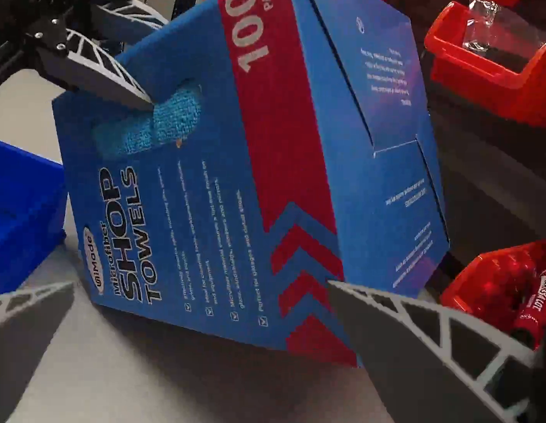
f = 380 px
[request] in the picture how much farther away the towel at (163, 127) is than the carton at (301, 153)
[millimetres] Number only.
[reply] 40
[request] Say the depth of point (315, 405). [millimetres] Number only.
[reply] 318
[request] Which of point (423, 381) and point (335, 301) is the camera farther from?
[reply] point (335, 301)
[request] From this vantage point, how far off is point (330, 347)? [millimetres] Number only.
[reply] 173
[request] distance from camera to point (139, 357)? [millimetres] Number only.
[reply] 286
